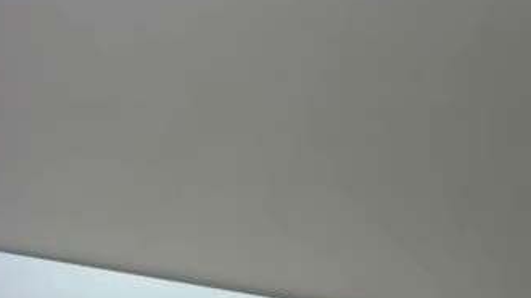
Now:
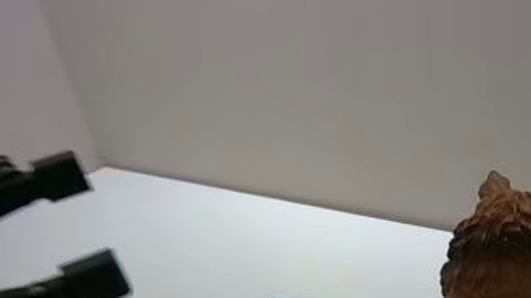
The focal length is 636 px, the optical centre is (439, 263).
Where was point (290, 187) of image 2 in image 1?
[115, 257]
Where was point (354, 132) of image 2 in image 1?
[189, 203]
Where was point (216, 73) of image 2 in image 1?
[39, 139]
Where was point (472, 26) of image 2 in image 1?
[308, 111]
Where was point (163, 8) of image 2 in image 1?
out of view
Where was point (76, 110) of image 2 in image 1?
out of view
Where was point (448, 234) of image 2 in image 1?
out of view
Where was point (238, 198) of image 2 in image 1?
[55, 268]
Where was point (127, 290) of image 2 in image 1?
out of view
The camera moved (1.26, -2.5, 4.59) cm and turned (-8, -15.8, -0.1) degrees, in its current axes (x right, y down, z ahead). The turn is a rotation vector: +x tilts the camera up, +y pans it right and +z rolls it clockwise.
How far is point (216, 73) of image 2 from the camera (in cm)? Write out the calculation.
Match in image 1: (39, 139)
Lens distortion: too large to triangulate
Estimated depth ≈ 69.9 cm
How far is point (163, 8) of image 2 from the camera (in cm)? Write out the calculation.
Match in image 1: out of view, so can't triangulate
Estimated depth ≈ 69.1 cm
